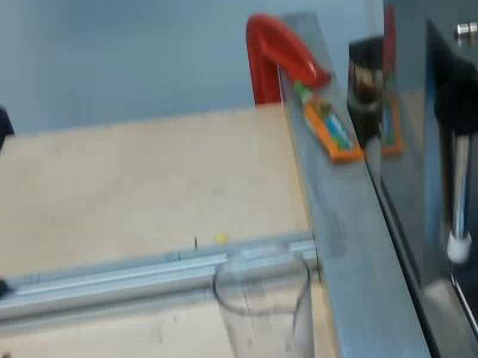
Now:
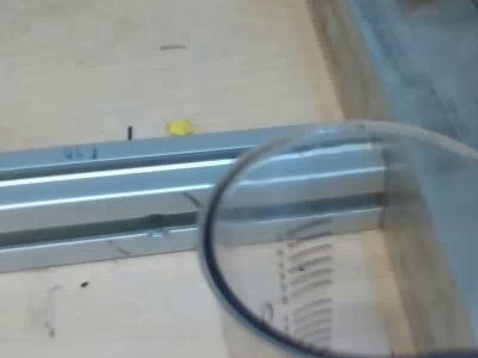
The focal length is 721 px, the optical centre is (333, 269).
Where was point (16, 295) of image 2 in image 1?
[143, 324]
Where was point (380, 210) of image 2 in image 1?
[318, 274]
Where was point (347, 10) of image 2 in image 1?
[303, 175]
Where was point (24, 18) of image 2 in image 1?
[138, 181]
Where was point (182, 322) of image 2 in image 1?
[220, 333]
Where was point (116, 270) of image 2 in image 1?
[189, 311]
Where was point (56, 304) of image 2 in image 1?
[162, 328]
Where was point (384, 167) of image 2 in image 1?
[315, 255]
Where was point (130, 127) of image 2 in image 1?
[195, 238]
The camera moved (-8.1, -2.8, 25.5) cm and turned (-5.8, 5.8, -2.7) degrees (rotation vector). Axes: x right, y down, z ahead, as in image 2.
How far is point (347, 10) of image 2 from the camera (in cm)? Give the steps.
Same point in image 1: (303, 175)
Lens distortion: small
Without the rotation = (303, 175) rotated by (5.8, -5.8, 2.7) degrees = (234, 95)
Shift in x = 234 − 347 = -113 px
Pixels from centre = 234 − 333 = -99 px
Depth = (focal length × move right − pixels from centre × move ahead) / shift = (721 × (-8.1) − (-99) × 25.5) / (-113) = (-5840.1 − (-2524.5)) / (-113) = -3315.6 / (-113) = 29.3 cm
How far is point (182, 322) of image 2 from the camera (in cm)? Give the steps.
Same point in image 1: (220, 333)
Lens distortion: small
Without the rotation = (220, 333) rotated by (5.8, -5.8, 2.7) degrees = (143, 253)
Shift in y = 253 − 322 = -69 px
Pixels from centre = 253 − 269 = -16 px
Depth = (focal length × move down − pixels from centre × move ahead) / shift = (721 × (-2.8) − (-16) × 25.5) / (-69) = (-2018.8 − (-408)) / (-69) = -1610.8 / (-69) = 23.3 cm
